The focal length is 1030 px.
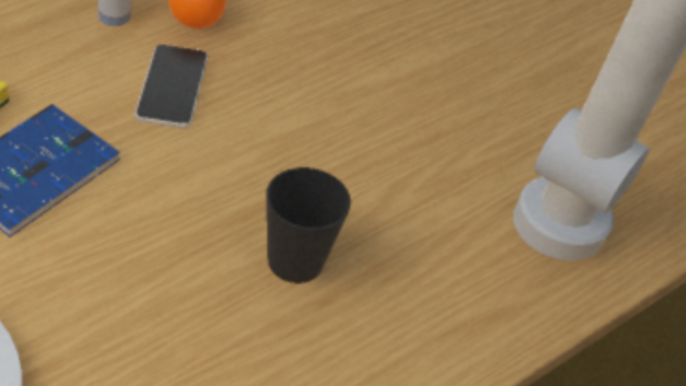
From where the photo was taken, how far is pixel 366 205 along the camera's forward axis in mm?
1208

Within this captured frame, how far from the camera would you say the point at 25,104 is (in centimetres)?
123.2

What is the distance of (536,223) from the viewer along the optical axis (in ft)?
3.881

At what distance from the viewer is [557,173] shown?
1.140 meters

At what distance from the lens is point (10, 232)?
1085 mm

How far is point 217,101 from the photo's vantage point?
129.1 cm

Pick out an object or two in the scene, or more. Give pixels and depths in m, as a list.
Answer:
- cup (310, 208): 1.119 m

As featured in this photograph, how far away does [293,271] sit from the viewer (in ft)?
3.583
